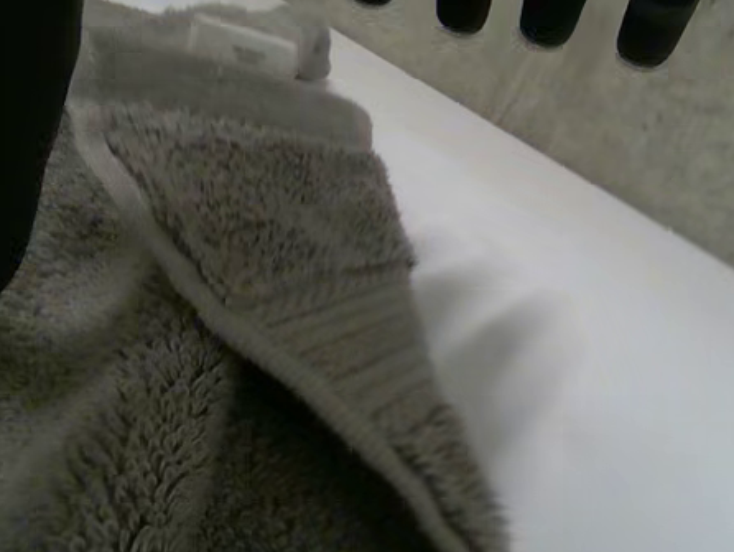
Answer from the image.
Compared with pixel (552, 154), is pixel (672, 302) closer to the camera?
yes
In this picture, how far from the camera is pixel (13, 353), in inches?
4.4 inches
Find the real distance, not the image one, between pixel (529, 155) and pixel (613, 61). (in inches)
3.7 inches
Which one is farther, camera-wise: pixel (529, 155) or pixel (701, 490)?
pixel (529, 155)
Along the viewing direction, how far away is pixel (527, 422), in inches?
7.3 inches
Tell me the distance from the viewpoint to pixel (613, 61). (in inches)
19.3 inches
